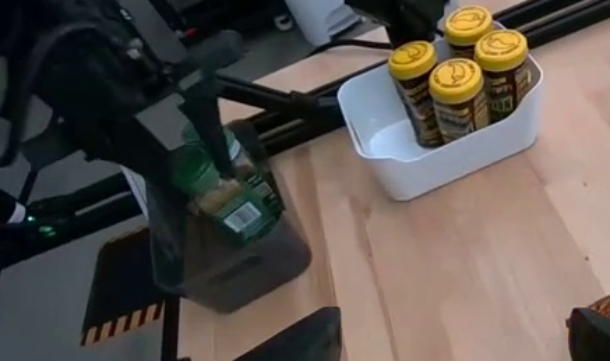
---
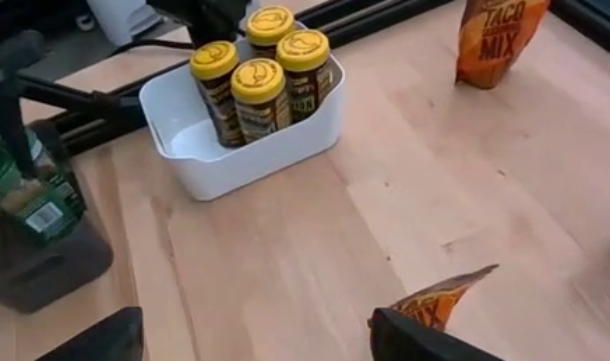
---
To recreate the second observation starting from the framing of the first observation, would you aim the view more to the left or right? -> right
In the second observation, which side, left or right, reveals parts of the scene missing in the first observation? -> right
